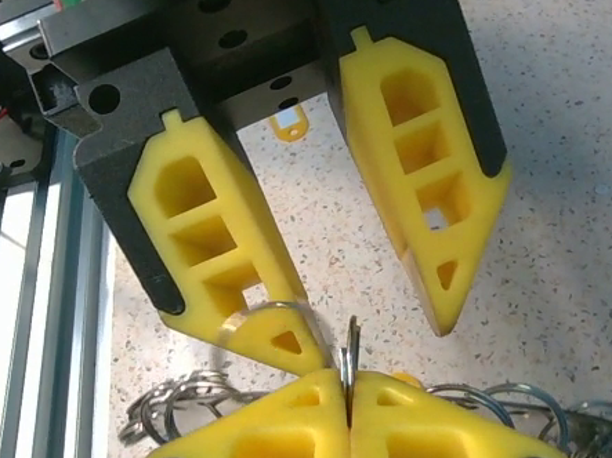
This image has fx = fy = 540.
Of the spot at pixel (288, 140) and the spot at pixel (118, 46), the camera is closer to the spot at pixel (118, 46).
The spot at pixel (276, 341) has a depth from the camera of 11.4 cm.
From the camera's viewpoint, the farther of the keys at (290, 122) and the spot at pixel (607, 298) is the keys at (290, 122).
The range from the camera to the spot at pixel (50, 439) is 28.6 cm.
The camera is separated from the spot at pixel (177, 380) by 27.9 cm.
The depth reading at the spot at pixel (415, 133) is 10.8 cm.
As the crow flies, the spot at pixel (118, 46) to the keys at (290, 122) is 24.9 cm.
